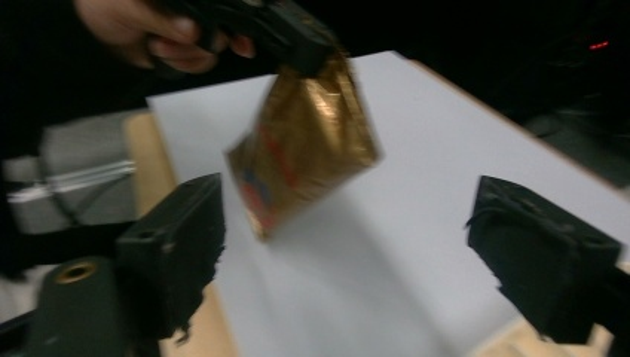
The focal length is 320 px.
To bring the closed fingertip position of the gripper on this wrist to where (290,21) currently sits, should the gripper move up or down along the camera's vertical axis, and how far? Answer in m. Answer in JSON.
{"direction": "up", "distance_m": 0.090}

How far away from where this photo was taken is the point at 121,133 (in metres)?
1.415

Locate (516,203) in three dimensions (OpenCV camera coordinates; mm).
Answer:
(48, 6, 76)

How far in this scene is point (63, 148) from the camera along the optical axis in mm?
1331

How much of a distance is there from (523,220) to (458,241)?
312mm

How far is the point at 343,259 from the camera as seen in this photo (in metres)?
0.335

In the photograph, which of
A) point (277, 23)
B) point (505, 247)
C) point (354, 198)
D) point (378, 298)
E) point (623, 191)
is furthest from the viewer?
point (623, 191)

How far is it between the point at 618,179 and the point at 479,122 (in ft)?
4.658

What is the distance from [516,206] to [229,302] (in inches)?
10.90

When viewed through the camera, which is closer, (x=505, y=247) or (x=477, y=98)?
(x=505, y=247)

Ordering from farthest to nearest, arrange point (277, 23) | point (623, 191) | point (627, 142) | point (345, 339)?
1. point (627, 142)
2. point (623, 191)
3. point (345, 339)
4. point (277, 23)

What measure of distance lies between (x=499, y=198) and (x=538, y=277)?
19 mm

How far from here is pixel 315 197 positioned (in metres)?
0.230

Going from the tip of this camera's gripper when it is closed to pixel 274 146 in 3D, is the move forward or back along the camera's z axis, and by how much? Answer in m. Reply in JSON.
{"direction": "forward", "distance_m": 0.128}

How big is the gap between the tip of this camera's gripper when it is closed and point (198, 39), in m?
0.134

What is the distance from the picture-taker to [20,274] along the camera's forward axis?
332mm

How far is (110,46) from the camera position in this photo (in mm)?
229

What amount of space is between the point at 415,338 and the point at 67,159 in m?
1.492

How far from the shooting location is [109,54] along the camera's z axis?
23.6 centimetres

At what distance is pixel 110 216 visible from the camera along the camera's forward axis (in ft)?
3.634

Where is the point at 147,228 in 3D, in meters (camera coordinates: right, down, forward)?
(-0.035, 0.011, 0.068)

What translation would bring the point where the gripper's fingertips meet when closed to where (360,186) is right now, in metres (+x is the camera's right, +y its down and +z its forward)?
(0.049, 0.004, 0.299)

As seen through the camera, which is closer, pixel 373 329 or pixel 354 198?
pixel 373 329

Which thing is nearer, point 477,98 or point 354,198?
point 354,198

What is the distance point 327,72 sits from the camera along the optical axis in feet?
0.599

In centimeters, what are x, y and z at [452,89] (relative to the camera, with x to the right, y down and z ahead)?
(25.9, -16.5, 60.3)

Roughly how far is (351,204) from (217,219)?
307mm
